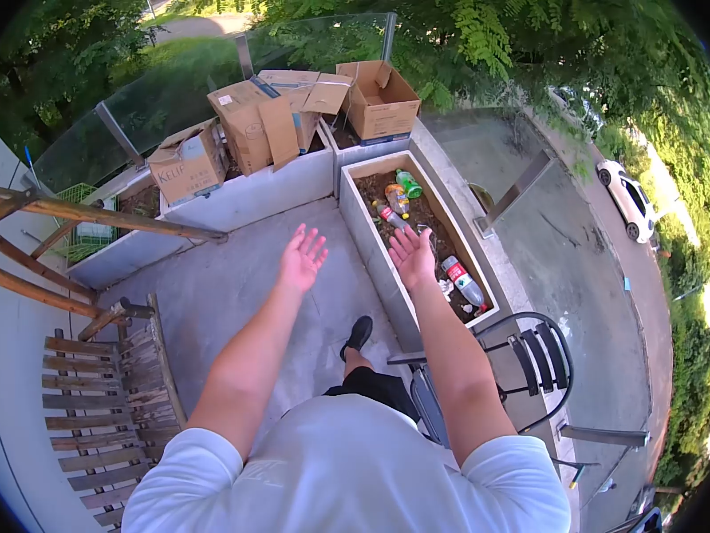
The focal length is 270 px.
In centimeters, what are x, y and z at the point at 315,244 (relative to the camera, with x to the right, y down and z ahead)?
(-9.0, -5.1, 62.5)

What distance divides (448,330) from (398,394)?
1.164 ft

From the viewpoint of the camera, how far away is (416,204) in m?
1.50

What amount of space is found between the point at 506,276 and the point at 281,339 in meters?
1.18

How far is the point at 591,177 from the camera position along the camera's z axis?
170.2 cm

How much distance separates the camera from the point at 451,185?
4.552 ft

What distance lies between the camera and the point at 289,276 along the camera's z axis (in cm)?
52.4

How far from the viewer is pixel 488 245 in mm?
1274

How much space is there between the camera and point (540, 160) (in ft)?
3.32

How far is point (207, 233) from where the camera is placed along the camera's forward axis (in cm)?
156.2

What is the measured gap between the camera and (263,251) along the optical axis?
5.476ft

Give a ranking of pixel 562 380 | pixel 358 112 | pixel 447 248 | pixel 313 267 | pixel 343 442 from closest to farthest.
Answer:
pixel 343 442, pixel 313 267, pixel 562 380, pixel 358 112, pixel 447 248

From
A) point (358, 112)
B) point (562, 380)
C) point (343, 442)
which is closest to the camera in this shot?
point (343, 442)

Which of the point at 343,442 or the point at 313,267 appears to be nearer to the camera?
the point at 343,442

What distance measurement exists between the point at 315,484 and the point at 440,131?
2363 mm

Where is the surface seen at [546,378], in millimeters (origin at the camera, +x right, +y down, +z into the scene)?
(796, 465, 854)

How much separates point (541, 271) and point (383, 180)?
1.45 metres

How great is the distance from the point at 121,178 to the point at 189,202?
76.5cm

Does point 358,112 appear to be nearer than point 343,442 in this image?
No

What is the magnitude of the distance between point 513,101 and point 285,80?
2914mm

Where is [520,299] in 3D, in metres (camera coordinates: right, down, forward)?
(0.843, 0.168, 1.194)

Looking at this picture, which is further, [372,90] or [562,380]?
[372,90]

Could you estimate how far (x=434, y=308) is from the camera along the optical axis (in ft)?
1.65
